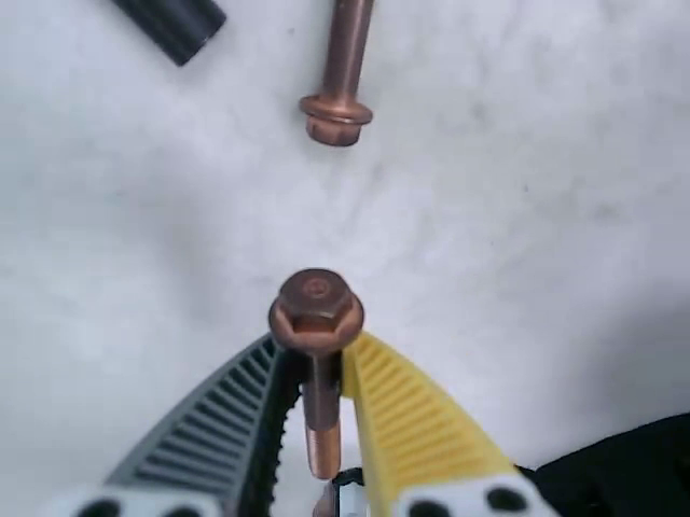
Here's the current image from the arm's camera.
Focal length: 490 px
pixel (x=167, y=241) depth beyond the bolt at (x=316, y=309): 2.7 inches
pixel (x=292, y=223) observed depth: 6.7 inches
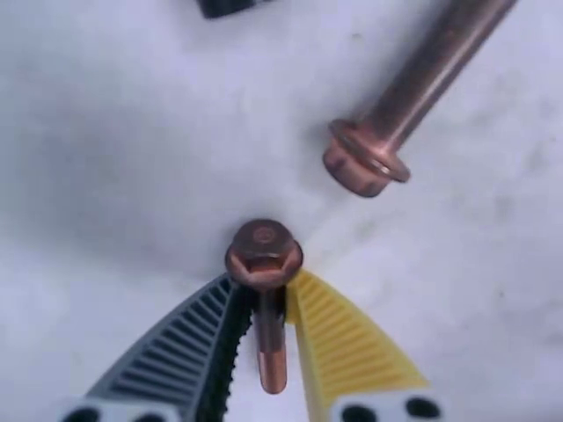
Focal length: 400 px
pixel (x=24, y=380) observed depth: 5.8 inches
